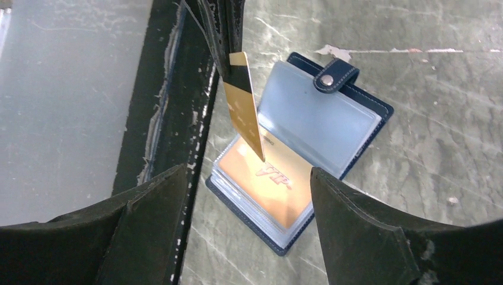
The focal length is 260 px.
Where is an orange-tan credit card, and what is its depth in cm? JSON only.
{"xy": [238, 88], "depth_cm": 15.0}
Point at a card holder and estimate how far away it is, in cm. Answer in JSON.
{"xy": [324, 119], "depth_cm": 20.5}
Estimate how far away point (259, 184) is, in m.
0.22
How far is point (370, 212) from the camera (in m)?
0.08
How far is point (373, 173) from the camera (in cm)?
21.2
